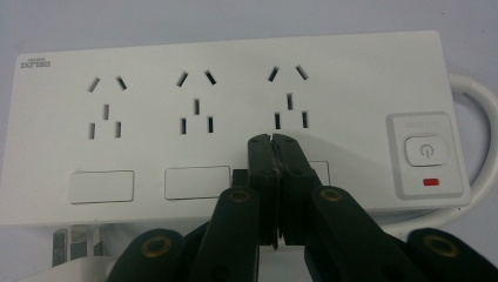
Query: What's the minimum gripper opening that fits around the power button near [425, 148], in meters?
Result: 0.012
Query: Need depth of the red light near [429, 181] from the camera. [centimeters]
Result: 10.8
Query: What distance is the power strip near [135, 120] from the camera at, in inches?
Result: 4.7
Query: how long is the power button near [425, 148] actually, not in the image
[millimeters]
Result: 18
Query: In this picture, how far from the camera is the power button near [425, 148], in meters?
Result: 0.111
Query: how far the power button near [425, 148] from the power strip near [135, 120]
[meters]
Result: 0.132
